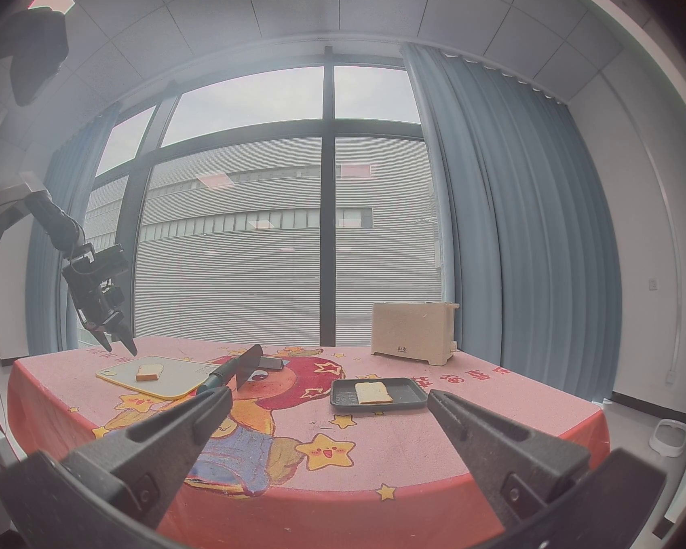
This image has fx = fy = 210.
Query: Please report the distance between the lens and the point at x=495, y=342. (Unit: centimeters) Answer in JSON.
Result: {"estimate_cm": 77.6}
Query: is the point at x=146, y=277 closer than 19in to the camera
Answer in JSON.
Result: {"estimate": false}
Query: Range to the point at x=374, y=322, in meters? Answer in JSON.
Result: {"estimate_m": 0.617}
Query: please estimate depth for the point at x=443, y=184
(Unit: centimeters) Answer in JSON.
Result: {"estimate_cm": 94.9}
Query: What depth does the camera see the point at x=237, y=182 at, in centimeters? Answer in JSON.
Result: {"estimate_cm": 114.3}
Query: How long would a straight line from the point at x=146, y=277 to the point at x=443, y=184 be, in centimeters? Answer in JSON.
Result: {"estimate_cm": 192.8}
